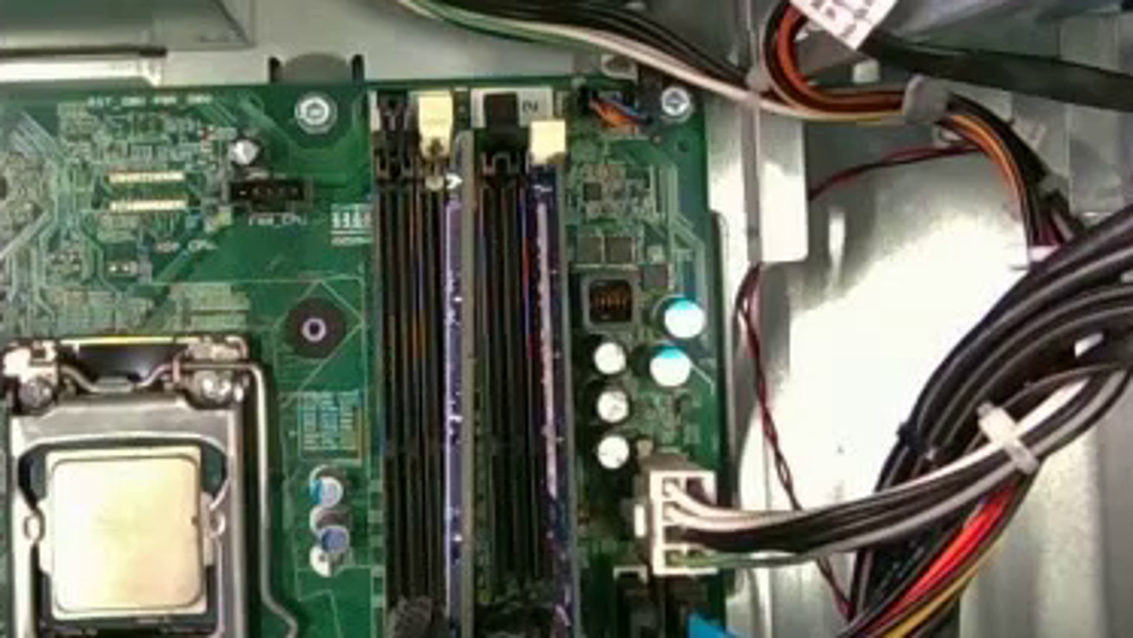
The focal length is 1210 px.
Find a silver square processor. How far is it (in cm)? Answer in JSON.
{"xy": [123, 557], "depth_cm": 23.4}
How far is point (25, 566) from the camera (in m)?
0.234
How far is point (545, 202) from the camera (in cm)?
22.6
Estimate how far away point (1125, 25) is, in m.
0.203
